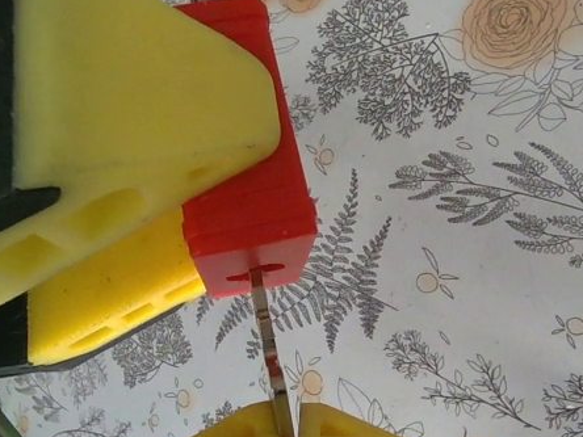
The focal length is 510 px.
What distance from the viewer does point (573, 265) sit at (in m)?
0.17

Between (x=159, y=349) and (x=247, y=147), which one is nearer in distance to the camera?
(x=247, y=147)

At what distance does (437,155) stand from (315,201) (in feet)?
0.19

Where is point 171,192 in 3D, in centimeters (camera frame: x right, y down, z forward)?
(-1.7, -0.4, 7.1)

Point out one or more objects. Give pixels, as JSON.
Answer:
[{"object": "key", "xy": [269, 364]}]

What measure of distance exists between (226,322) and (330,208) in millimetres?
79

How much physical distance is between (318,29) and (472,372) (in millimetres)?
168

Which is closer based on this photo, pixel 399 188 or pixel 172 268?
pixel 172 268

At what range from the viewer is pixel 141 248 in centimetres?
11.0

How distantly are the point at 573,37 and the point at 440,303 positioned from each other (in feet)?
0.34

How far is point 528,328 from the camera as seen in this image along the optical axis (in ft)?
0.57

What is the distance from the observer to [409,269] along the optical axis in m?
0.20

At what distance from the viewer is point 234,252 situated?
0.08 m

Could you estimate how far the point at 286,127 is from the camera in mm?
81

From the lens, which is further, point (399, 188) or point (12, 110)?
point (399, 188)

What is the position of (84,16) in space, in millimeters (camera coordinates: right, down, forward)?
(-25, -24, 61)

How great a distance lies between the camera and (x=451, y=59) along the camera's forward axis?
0.676 feet

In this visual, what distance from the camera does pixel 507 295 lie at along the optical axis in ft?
0.59
